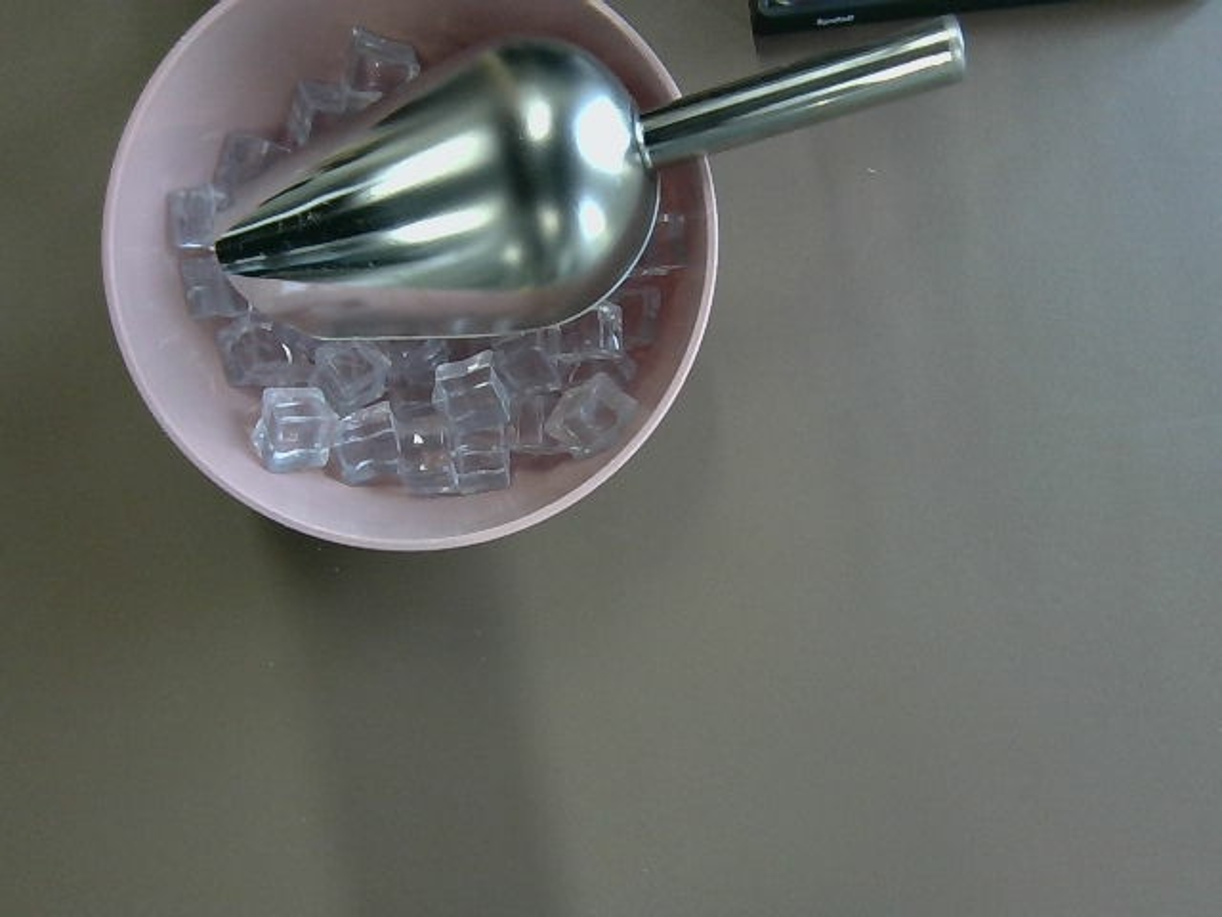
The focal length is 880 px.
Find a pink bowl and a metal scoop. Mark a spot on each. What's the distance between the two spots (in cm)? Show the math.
Pink bowl: pixel (226, 77), depth: about 30.2 cm
Metal scoop: pixel (485, 201), depth: about 27.2 cm
Offset in the image plane: about 10.7 cm
Depth offset = 30.2 - 27.2 = 3.0 cm
Total distance = sqrt(offset in the image plane^2 + depth offset^2) = sqrt(10.7^2 + 3.0^2) = 11.1 cm
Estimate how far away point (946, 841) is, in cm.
37.5
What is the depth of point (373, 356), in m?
0.32
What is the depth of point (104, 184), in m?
0.38
